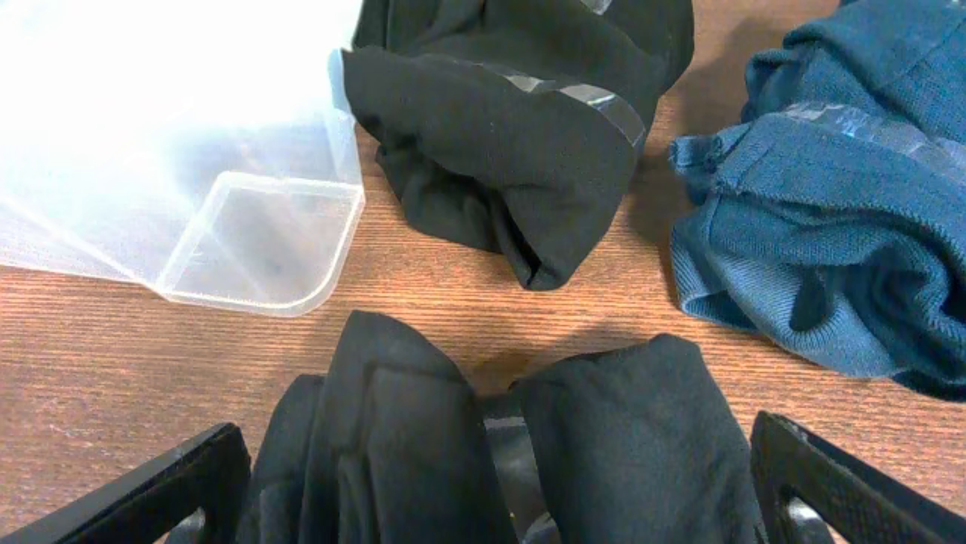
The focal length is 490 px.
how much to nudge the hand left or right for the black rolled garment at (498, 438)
Right 0.7 cm.
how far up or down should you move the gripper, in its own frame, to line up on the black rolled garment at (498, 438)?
Down 5.4 cm.
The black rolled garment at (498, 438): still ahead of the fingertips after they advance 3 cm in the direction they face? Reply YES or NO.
YES.
